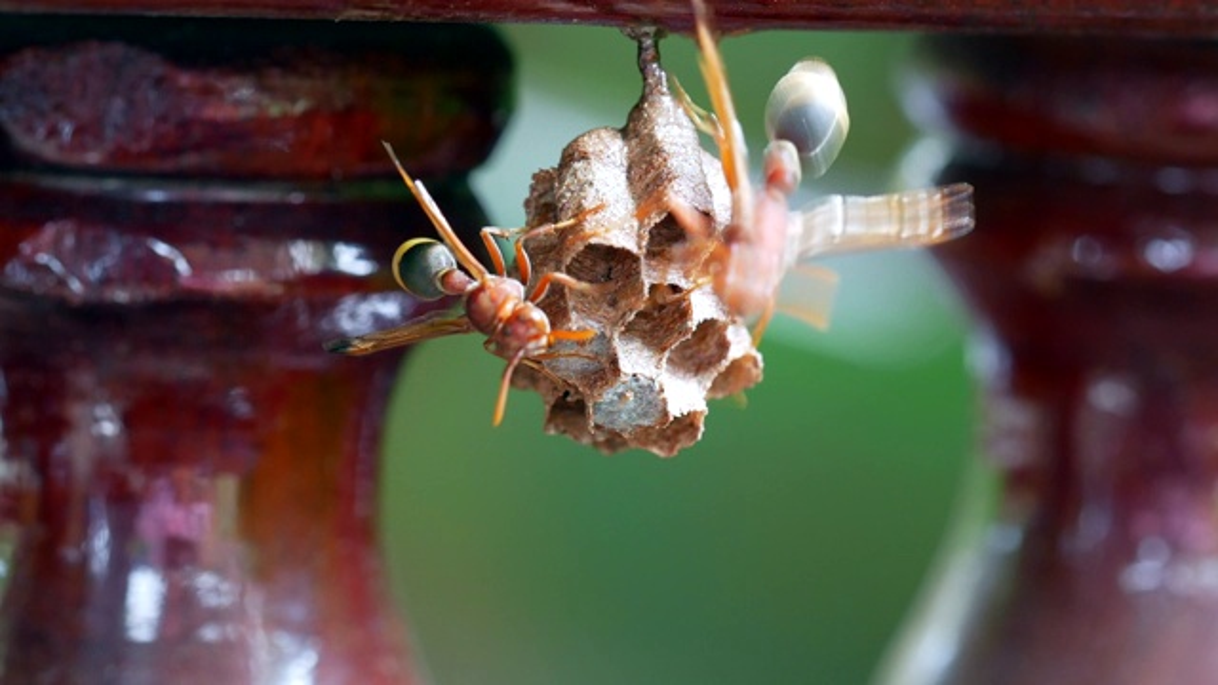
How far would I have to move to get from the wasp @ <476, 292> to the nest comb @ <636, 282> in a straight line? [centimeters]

approx. 1.6 cm

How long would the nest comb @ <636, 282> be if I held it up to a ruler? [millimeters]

approx. 41 mm

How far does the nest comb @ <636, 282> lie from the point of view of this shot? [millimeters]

approx. 267 mm

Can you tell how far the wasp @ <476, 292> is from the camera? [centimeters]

approx. 26.6 cm

